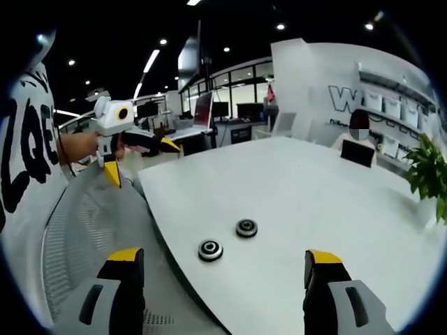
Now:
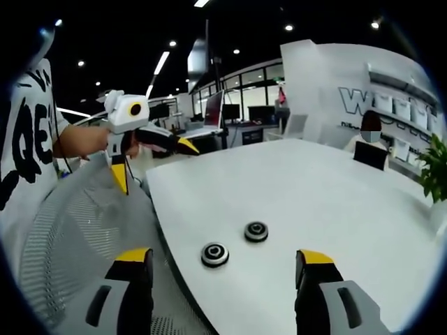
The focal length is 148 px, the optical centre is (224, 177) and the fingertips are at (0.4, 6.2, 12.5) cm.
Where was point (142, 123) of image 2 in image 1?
[128, 126]
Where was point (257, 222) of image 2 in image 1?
[247, 220]
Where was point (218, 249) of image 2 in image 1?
[213, 245]
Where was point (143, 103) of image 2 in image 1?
[130, 107]
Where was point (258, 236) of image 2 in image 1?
[248, 232]
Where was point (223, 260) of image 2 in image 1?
[218, 255]
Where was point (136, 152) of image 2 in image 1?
[122, 155]
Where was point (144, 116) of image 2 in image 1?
[131, 119]
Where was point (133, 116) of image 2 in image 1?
[121, 119]
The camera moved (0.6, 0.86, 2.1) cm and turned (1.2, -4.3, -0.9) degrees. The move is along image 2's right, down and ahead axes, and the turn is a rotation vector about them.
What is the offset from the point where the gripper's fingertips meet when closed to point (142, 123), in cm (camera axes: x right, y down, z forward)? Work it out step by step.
Match in image 1: (128, 126)
Lens distortion: too large to triangulate
Depth by eye ≈ 23.3 cm
Right of the camera ≈ -15.5 cm
Down from the camera ≈ -10.1 cm
From the fingertips = (right, down, depth) − fingertips = (-15.5, -10.1, 23.3) − (0.4, 6.2, 12.5) = (-15.9, -16.3, 10.8) cm
Between the fingers? no
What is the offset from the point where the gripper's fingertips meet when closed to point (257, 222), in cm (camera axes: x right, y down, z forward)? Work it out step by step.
Match in image 1: (247, 220)
Lens distortion: small
Corrected for the turn = (247, 220) rotated by (-1.2, 4.3, 0.9) degrees = (258, 224)
Shift in y = 224 − 222 = 2 px, too small to triangulate
Depth by eye ≈ 25.7 cm
Right of the camera ≈ 6.0 cm
Down from the camera ≈ 8.2 cm
From the fingertips = (right, down, depth) − fingertips = (6.0, 8.2, 25.7) − (0.4, 6.2, 12.5) = (5.6, 2.0, 13.2) cm
Between the fingers? no
